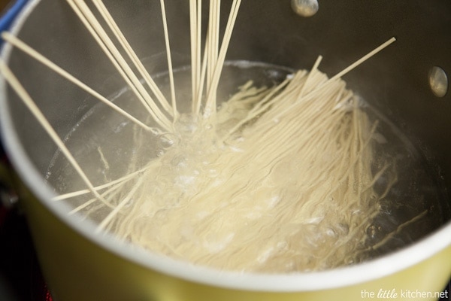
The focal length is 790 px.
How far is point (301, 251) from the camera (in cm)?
41.7
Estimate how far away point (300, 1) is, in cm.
49.1
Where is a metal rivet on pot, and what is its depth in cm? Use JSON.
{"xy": [438, 81], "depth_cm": 46.9}
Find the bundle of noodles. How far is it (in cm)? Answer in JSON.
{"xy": [261, 183], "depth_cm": 44.2}
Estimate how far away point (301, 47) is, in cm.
51.2
